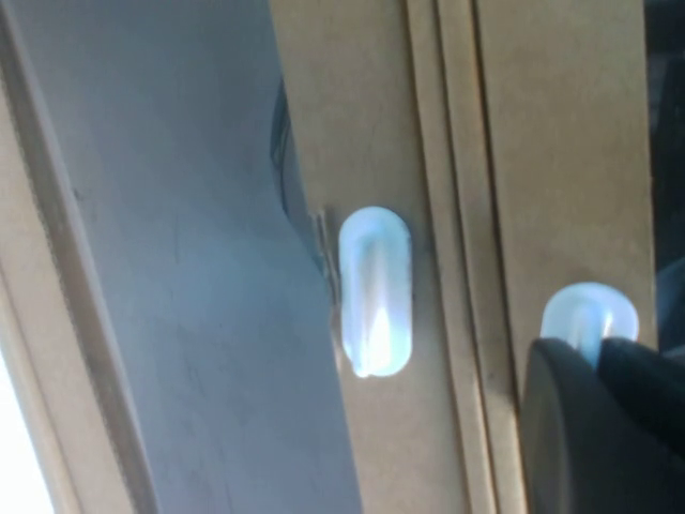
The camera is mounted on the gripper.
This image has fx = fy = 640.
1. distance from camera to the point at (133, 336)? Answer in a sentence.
The point at (133, 336) sits about 187 mm away.
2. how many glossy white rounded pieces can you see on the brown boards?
There are two, one of them partly hidden by the gripper.
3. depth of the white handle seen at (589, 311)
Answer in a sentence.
I'd estimate 116 mm.
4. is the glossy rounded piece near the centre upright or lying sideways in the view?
upright
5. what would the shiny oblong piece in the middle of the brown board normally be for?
a handle for pulling or sliding
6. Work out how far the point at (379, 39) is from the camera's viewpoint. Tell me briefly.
122 mm, roughly.
